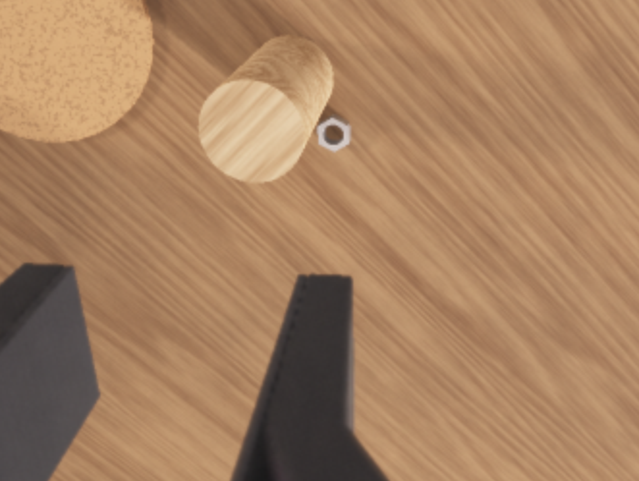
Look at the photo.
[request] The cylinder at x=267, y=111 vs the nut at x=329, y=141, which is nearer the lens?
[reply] the cylinder
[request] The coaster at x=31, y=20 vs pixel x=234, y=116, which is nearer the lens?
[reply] pixel x=234, y=116
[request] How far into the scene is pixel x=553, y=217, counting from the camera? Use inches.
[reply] 13.4 in
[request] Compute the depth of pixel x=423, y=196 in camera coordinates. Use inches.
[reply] 13.5 in
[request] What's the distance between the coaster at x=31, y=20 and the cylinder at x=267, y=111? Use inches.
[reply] 5.2 in
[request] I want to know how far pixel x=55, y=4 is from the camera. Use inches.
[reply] 12.9 in
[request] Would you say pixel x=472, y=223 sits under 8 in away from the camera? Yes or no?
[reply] no
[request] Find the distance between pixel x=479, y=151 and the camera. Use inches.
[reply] 13.1 in
